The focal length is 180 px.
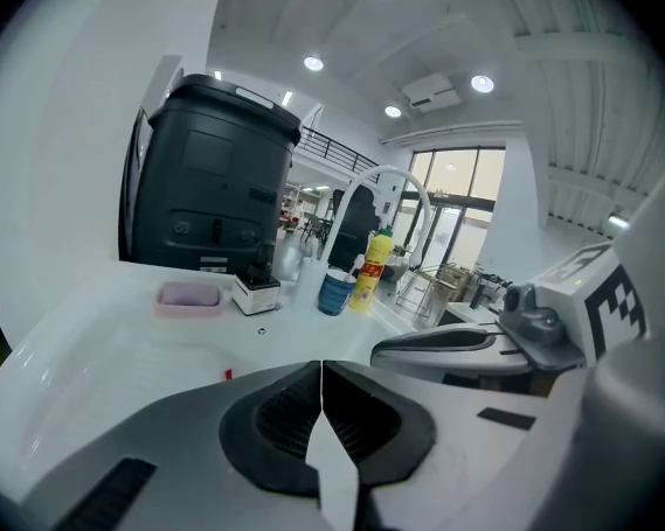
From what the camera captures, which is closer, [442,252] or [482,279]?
[482,279]

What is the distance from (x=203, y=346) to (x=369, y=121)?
7044mm

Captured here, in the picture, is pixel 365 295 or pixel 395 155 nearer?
pixel 365 295

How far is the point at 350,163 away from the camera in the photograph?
17.999 feet

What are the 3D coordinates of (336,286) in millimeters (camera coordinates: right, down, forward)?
(8, 44, 366)

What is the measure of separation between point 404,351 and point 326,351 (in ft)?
1.089

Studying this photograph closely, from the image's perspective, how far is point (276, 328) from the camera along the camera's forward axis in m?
0.329

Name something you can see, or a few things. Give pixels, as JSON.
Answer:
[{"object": "squeegee", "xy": [226, 376]}]

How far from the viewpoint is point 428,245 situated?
16.207ft

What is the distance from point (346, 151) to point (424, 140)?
2524mm

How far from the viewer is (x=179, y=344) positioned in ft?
0.727

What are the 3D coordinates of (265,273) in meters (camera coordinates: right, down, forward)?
(-0.118, 0.014, 0.300)

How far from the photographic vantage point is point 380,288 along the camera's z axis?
8.623 ft

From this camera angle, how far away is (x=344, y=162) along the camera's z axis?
5.399 metres

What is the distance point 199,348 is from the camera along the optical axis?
24.3 centimetres

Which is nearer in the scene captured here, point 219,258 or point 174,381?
point 174,381

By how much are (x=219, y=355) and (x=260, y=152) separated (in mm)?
633

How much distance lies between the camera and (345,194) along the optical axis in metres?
0.335
